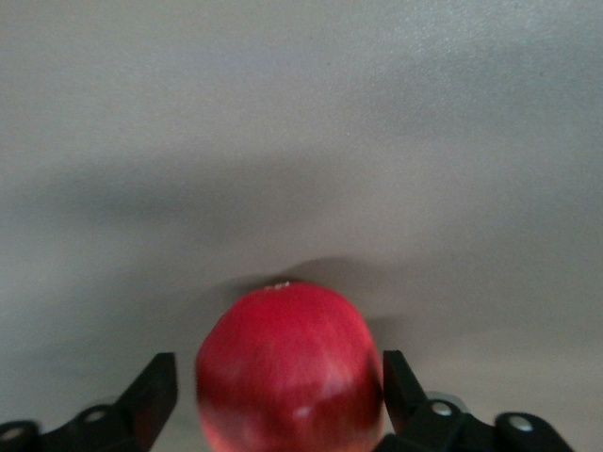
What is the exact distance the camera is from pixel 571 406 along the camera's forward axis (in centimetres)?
18.4

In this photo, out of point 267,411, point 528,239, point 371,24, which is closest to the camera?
point 267,411

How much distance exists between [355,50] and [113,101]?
0.341ft

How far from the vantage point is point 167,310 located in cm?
18.4

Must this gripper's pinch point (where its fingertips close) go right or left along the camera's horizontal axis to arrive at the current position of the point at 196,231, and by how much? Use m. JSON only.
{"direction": "left", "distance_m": 0.039}

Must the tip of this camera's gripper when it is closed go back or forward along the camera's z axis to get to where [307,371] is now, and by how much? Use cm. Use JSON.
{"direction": "back", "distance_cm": 3.9}

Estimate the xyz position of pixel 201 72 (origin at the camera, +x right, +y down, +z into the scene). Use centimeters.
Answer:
(-4.2, -6.4, 15.0)

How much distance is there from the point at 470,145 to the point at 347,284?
0.267ft

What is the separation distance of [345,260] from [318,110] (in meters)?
0.068

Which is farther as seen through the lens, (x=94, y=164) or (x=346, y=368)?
(x=94, y=164)

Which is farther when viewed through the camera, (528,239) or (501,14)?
(528,239)

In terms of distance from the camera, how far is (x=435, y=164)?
6.09 inches

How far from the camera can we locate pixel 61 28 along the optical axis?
148 mm

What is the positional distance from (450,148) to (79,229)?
6.87 inches

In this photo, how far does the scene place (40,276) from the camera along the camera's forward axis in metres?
0.184

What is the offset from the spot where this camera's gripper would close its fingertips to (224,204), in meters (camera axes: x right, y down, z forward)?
(-0.025, -0.070, 0.002)

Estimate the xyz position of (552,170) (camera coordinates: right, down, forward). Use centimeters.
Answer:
(10.5, -2.4, 15.2)

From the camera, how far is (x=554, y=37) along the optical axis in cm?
13.8

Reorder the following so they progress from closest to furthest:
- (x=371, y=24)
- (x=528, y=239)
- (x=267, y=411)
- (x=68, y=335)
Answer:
1. (x=267, y=411)
2. (x=371, y=24)
3. (x=528, y=239)
4. (x=68, y=335)

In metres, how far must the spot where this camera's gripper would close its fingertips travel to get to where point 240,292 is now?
0.037

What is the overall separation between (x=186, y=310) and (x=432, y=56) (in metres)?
0.160

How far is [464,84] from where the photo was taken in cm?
14.5

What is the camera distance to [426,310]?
17.4 cm

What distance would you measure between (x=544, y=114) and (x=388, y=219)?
7.5cm

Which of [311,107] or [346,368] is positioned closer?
[346,368]

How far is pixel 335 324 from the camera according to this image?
14.1 cm

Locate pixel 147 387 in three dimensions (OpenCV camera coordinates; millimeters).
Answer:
(-53, 54, 123)
